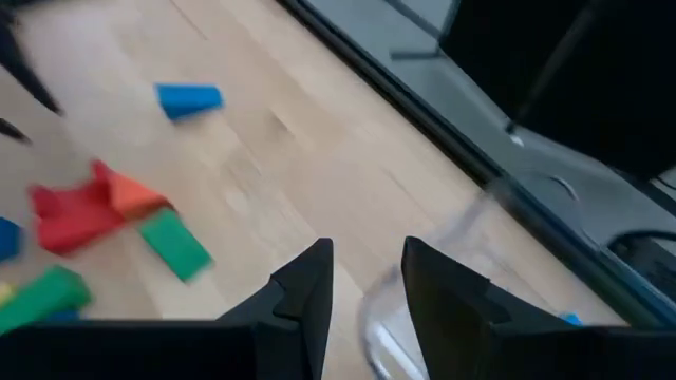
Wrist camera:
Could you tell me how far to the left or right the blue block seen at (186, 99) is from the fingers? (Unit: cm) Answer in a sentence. The side-to-side move that centers the gripper on the blue block seen at (186, 99) is 18 cm to the left.
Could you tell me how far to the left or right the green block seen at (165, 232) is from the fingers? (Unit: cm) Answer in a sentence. The side-to-side move that centers the gripper on the green block seen at (165, 232) is 16 cm to the left.
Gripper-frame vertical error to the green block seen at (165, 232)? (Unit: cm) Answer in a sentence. The gripper's vertical error to the green block seen at (165, 232), expressed in its own frame, is 8 cm down.
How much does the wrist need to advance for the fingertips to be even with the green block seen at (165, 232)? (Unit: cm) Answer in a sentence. Counting only the direction the gripper points, the green block seen at (165, 232) is ahead of the jaw tips by 16 cm.
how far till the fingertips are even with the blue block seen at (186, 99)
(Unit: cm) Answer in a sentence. Projected onto the approach axis, the distance from the fingertips to the blue block seen at (186, 99) comes to 28 cm.
